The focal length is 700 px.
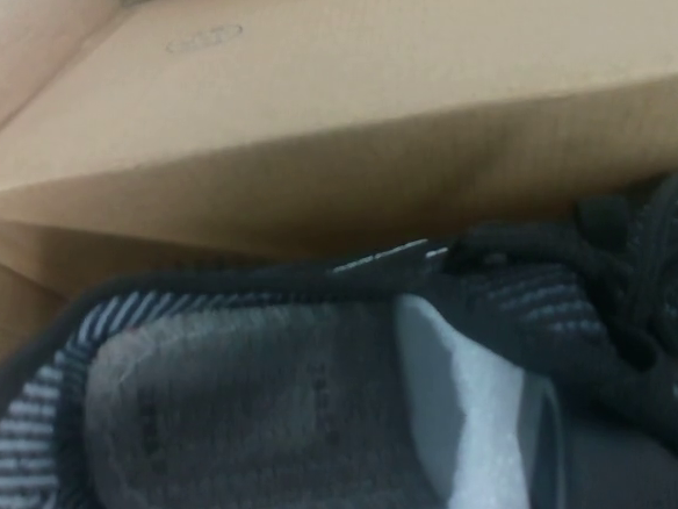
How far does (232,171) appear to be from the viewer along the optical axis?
0.649 feet

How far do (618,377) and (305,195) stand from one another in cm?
12.4

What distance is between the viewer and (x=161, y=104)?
0.224 metres

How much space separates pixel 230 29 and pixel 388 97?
0.358 feet

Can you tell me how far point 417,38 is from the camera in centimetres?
22.0

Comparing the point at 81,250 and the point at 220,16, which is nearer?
the point at 81,250

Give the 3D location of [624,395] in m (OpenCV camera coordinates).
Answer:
(0.035, 0.017, 0.088)

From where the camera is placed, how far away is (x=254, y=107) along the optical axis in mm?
206

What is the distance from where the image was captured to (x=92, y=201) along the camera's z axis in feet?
0.681

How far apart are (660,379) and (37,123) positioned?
0.207m

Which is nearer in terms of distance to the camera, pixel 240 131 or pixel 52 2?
pixel 240 131

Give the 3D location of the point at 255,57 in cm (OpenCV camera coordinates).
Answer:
(-2.9, -6.8, 24.1)

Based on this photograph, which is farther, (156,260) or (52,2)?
(52,2)

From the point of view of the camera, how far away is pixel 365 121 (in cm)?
18.5

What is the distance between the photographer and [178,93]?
229 mm

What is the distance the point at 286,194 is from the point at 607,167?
90mm

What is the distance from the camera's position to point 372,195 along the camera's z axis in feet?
0.672
